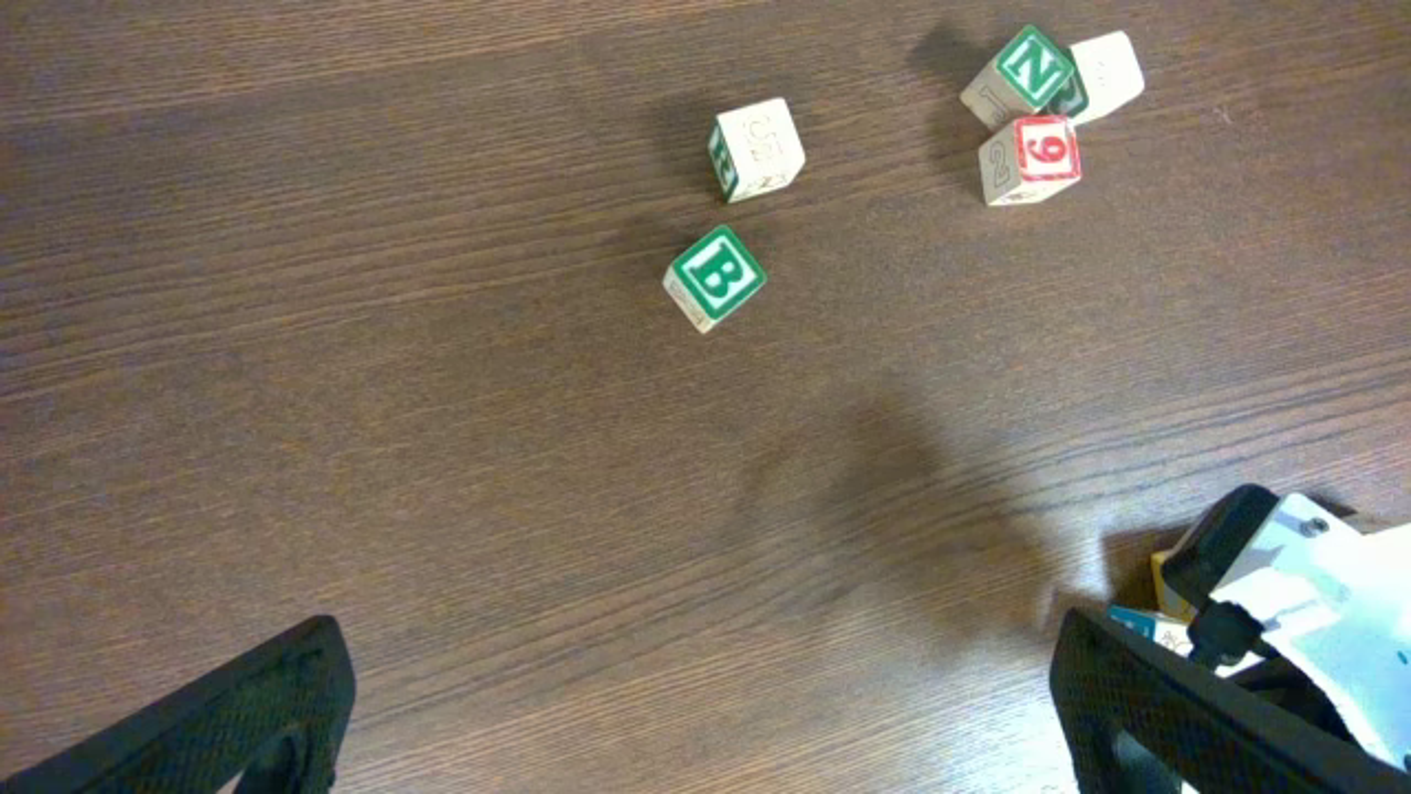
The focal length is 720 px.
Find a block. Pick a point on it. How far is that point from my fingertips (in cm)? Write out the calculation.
Where the fingertips would meet: at (700, 652), depth ≈ 9.5 cm
Block: at (757, 146), depth ≈ 29.7 cm
Forward = object depth − fingertip depth = 29.7 − 9.5 = 20.2 cm
Right of the fingertips ≈ 2.2 cm
Down from the fingertips ≈ -13.9 cm
Distance = √(forward² + right² + down²) = √(20.2² + 2.2² + (-13.9)²) = 24.6 cm
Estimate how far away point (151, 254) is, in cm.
28.8
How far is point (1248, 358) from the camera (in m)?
0.361
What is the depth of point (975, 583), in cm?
32.9
